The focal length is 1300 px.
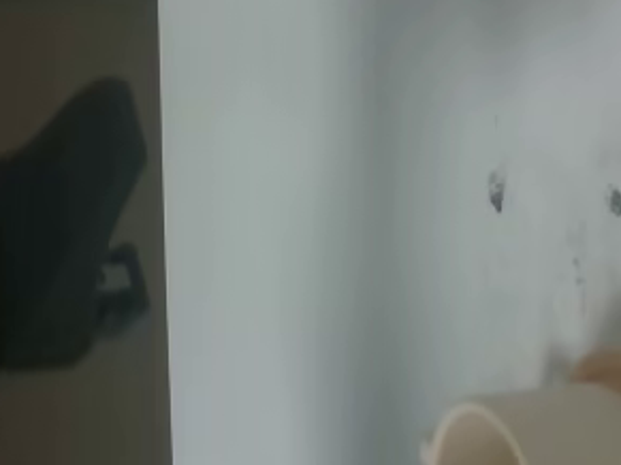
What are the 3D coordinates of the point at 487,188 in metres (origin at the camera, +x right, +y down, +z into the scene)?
(0.054, -0.013, 0.403)

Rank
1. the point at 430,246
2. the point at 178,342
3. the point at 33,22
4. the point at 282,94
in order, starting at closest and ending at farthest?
the point at 430,246 → the point at 282,94 → the point at 178,342 → the point at 33,22

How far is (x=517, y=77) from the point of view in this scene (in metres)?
0.379

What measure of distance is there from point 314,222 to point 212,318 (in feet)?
0.560

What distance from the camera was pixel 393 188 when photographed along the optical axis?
0.465 metres

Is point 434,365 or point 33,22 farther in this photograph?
point 33,22

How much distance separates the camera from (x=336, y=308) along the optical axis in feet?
1.712

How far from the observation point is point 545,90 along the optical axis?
0.366m

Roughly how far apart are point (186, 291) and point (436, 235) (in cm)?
32.2

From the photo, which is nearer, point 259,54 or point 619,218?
point 619,218

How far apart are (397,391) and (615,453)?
0.181m

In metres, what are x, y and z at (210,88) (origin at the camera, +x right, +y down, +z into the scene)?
(-0.051, -0.074, 0.662)

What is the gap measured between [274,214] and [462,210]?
17.4 cm

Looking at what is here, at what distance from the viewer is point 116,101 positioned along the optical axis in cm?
29.6

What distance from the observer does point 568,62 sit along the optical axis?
0.354 metres

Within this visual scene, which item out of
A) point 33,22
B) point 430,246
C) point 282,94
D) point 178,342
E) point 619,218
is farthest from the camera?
point 33,22

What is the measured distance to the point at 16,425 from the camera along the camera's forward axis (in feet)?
3.060

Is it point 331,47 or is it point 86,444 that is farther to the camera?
point 86,444

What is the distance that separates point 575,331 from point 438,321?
83mm

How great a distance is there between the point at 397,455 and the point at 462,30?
158 mm

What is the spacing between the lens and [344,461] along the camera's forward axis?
0.522m

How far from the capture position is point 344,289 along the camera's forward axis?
511mm

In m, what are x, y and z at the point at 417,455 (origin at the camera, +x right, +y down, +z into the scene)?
(0.037, 0.077, 0.457)
